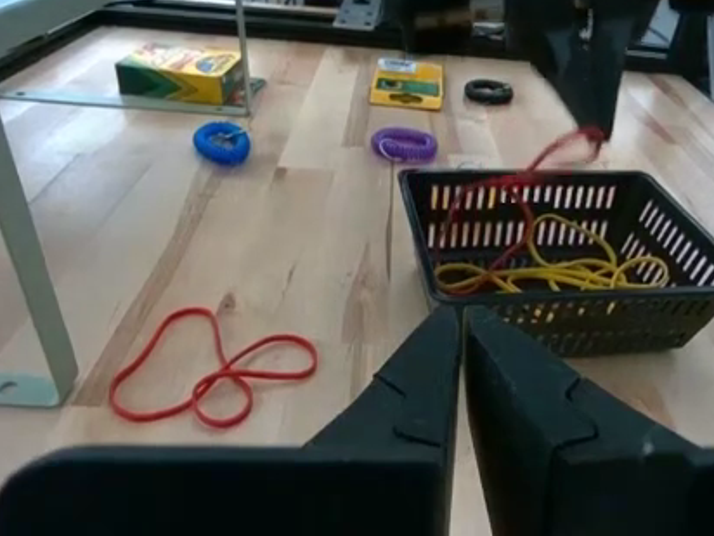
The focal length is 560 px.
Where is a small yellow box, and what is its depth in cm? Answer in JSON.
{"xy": [191, 75], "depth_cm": 50.2}
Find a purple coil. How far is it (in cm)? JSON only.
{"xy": [399, 144], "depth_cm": 46.3}
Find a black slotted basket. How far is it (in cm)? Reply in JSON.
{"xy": [623, 320], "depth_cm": 26.5}
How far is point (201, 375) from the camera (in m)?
0.256
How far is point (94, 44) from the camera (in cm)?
62.4
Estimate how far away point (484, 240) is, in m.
0.346
